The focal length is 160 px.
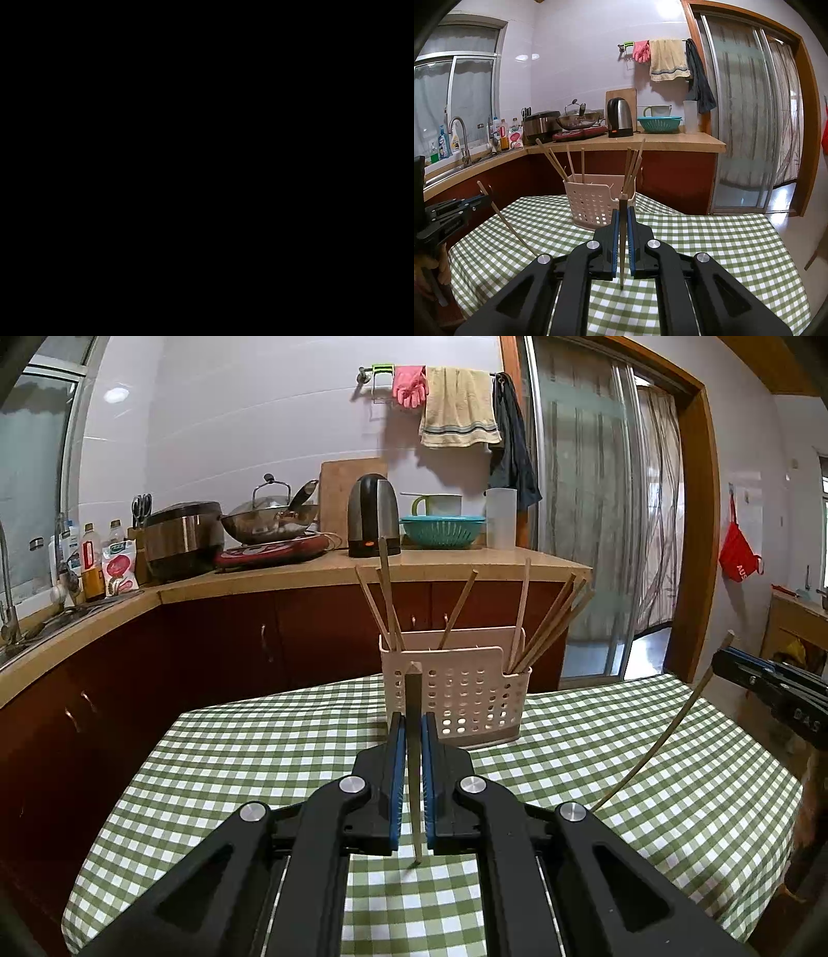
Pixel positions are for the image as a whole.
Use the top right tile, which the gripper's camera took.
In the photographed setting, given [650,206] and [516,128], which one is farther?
[516,128]

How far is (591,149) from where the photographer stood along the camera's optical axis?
29.93 inches

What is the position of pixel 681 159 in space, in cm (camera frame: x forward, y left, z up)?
(65.5, -25.8, 6.5)

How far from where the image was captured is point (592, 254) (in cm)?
6.8

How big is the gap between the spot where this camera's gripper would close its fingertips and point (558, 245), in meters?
0.328

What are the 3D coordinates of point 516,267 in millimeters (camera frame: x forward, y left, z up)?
(271, 255, -227)

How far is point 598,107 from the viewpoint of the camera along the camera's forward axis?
1.269 meters

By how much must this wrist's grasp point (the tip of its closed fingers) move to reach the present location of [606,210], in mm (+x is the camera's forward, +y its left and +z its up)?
(261, 41, -53)

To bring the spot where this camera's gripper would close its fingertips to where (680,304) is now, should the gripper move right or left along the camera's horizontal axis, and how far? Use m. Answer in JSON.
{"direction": "right", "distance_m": 0.019}

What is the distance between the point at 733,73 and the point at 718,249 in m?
1.566

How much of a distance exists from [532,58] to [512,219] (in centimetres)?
187.9

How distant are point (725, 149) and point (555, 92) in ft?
5.069

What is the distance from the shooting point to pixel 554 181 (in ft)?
3.080

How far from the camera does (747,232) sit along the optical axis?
0.322 meters

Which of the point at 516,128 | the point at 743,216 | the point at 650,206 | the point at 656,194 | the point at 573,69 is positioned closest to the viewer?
the point at 743,216

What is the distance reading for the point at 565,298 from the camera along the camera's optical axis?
39 millimetres

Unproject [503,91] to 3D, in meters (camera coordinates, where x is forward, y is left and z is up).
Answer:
(1.089, 1.193, 0.837)

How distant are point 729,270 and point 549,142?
1.214 metres

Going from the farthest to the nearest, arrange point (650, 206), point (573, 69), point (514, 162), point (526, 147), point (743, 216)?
point (573, 69)
point (526, 147)
point (514, 162)
point (650, 206)
point (743, 216)

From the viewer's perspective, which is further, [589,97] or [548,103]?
[548,103]

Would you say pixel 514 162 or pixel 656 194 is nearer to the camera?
pixel 656 194

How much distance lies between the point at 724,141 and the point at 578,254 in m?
1.578

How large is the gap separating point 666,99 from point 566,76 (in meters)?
0.962

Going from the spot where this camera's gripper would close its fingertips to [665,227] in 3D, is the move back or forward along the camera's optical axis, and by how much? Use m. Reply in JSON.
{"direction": "forward", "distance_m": 0.286}

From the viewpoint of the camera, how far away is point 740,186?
4.288 feet

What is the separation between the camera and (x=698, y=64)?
2.685 feet

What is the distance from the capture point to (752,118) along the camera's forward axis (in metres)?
1.065
